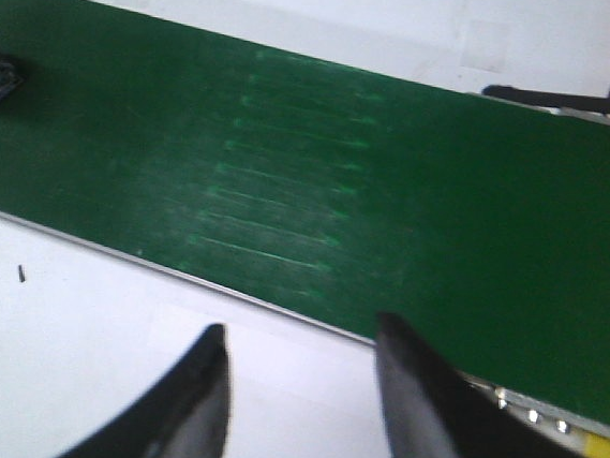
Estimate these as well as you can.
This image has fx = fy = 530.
- So is the spot at pixel <196, 138> further from the camera than 13cm, would you say? True or false?
- true
- Please tell me the depth of the spot at pixel <23, 219> as seen from the camera.
- 30.6cm
- how far away is the spot at pixel <558, 227> from the spot at pixel <560, 324>
- 4.9cm
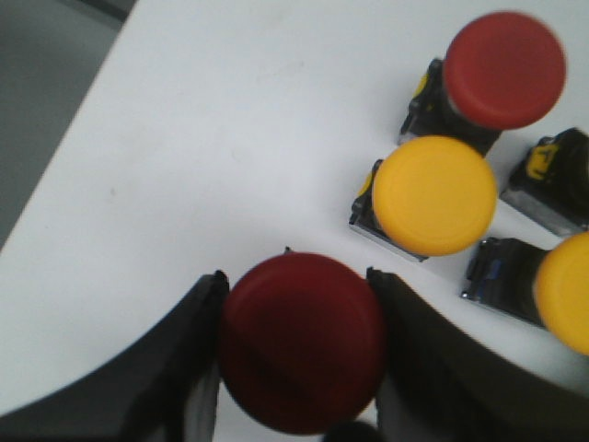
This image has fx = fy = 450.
- So is the yellow button at <434, 195> further from the camera than 24cm, would you say? True or false?
- false
- Please tell me the depth of the white table at <212, 138> as seen from the camera.
- 22.6cm
- how far away is the white table at <212, 138> from the yellow button at <434, 195>
- 12.3cm
